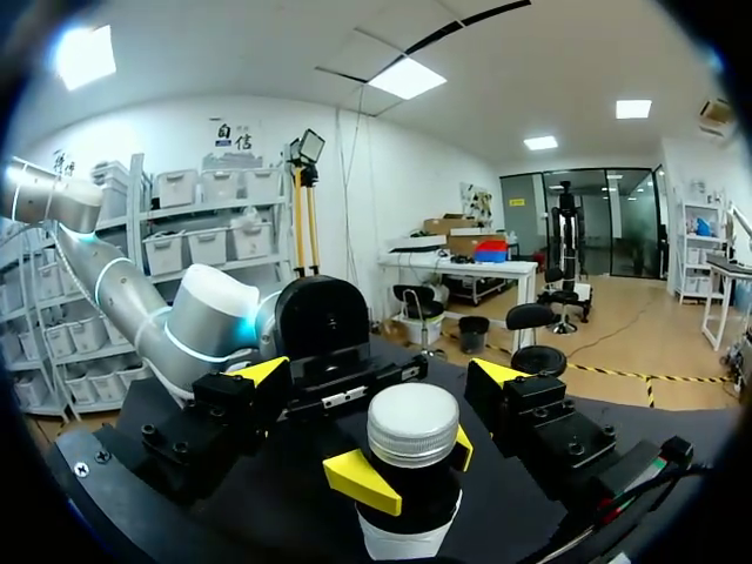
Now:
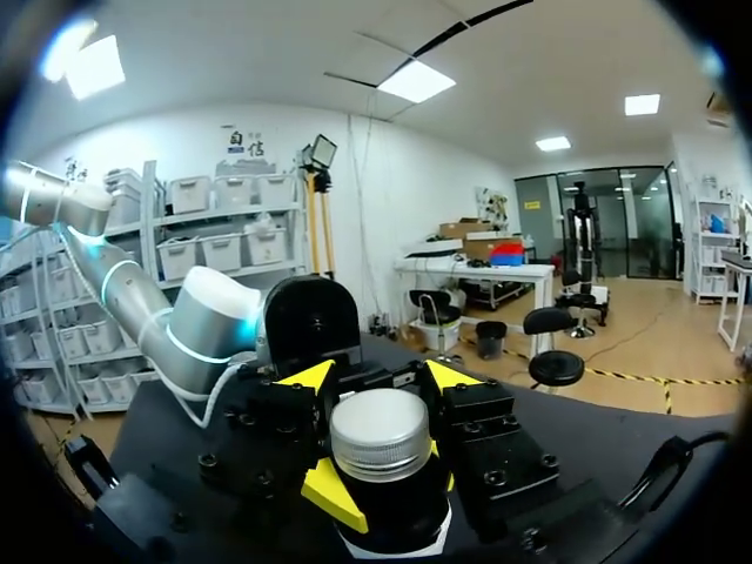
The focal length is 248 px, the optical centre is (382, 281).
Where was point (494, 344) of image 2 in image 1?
[476, 339]
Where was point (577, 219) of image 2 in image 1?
[562, 217]
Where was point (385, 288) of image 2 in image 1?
[369, 283]
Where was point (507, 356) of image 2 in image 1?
[489, 351]
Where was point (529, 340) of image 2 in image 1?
[511, 335]
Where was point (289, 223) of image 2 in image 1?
[275, 218]
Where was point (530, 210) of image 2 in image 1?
[515, 207]
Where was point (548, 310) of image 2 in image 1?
[530, 306]
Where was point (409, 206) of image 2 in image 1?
[394, 201]
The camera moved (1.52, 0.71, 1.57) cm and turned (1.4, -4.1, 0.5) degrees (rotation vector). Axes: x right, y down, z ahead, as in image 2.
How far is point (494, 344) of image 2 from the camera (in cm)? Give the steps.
Match in image 1: (476, 339)
Lens distortion: too large to triangulate
Depth by eye ≈ 178.9 cm
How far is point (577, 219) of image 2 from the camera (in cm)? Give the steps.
Match in image 1: (562, 217)
Lens distortion: too large to triangulate
Depth by eye ≈ 204.4 cm
